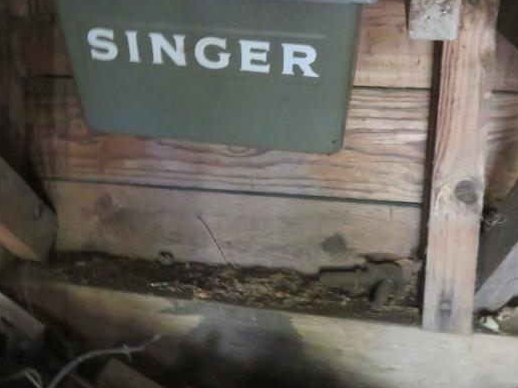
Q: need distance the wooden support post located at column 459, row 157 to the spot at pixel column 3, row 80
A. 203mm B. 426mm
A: B. 426mm
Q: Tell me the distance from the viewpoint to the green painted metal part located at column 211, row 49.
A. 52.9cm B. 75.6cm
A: B. 75.6cm
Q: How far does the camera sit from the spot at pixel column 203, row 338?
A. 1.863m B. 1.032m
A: B. 1.032m
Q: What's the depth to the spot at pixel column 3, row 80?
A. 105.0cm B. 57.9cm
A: A. 105.0cm
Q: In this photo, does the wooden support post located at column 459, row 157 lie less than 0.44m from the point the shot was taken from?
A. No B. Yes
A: A. No
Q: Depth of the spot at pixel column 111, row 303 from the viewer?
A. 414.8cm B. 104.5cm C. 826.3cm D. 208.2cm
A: B. 104.5cm
